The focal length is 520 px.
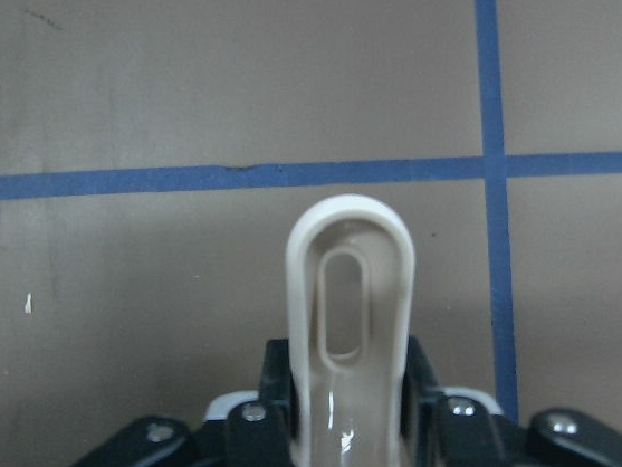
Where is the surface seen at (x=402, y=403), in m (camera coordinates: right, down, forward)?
(0.025, 0.047, 0.143)

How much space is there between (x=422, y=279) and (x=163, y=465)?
151mm

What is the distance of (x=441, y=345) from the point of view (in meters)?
0.23

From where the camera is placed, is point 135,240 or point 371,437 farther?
point 135,240

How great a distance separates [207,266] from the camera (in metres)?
0.22

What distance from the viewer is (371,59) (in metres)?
0.23

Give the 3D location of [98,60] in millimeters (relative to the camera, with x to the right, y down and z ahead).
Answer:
(-88, -72, 216)

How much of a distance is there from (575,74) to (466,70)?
5.0 centimetres

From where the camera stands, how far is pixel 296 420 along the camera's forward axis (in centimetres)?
13.7

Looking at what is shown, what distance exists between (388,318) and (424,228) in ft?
0.29

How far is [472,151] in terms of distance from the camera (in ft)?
0.75

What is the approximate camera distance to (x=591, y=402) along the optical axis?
0.23 meters

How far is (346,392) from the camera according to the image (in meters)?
0.16

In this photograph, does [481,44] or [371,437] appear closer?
[371,437]

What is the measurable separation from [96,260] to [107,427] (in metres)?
0.07

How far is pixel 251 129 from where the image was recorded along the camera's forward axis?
0.725 ft

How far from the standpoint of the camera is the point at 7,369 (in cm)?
21.2

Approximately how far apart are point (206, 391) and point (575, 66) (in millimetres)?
214

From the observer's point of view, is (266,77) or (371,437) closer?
(371,437)

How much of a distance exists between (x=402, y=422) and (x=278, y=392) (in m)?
0.04

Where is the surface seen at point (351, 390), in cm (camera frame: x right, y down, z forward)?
(1.2, 4.7, 15.7)
